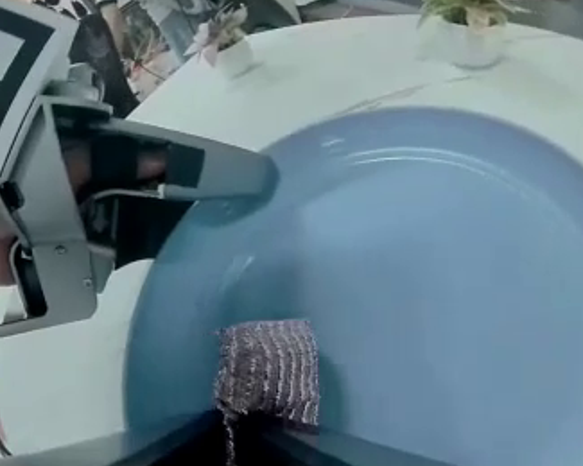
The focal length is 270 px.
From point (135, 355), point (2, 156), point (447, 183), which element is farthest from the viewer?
point (447, 183)

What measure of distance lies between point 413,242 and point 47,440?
292 millimetres

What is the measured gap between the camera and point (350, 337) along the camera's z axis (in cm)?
12.7

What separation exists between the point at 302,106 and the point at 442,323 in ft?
0.743

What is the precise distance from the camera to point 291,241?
0.169 meters

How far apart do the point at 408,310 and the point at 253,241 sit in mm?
98

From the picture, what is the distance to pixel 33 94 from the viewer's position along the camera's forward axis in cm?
6.7

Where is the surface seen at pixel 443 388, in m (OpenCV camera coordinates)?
(0.071, 0.065, 0.104)

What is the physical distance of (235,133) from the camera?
0.882ft

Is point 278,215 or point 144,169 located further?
point 278,215

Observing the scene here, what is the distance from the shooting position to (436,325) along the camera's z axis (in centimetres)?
12.1

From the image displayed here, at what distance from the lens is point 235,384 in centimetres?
9.1

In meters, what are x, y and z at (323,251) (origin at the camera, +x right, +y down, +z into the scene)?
(0.019, 0.011, 0.159)

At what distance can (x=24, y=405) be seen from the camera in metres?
0.134

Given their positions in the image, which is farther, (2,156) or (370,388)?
(370,388)

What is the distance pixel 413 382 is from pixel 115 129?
0.168 meters

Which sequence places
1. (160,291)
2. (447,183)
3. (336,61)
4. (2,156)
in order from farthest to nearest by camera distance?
(336,61) > (447,183) > (160,291) > (2,156)

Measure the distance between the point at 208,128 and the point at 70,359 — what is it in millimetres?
275

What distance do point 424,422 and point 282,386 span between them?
0.066 m

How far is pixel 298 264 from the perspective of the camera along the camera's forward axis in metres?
0.159

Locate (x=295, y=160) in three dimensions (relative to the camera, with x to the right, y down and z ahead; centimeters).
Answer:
(0.3, -4.6, 17.4)

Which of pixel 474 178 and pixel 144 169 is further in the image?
pixel 474 178

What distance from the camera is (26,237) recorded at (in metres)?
0.074
